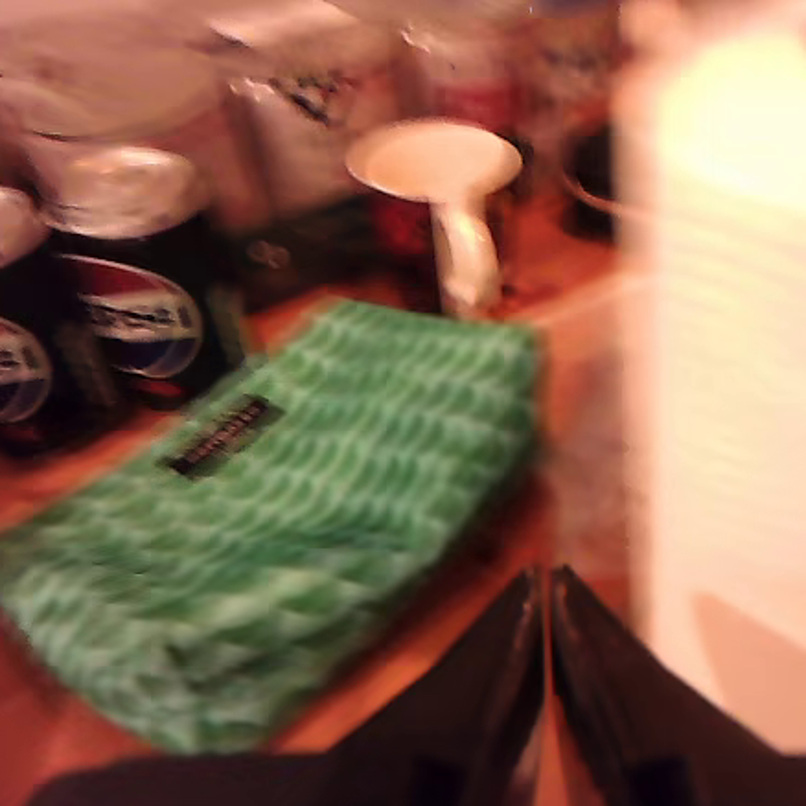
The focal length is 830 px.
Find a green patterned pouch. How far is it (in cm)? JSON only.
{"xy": [275, 494], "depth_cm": 35.2}
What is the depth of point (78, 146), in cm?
37.6
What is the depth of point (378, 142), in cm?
45.4
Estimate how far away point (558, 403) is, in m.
0.411
